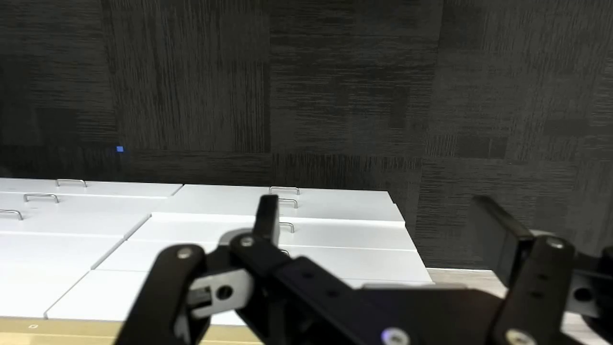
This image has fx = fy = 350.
**Question:** Which is further off, the point at (42, 251) or the point at (368, 33)?
**Answer:** the point at (368, 33)

**Question:** What's the depth to the point at (570, 231)? A rough figure will do.
**Answer:** 1.5 m

**Question:** the depth at the point at (203, 40)? A rough figure will do.
**Answer:** 1.4 m

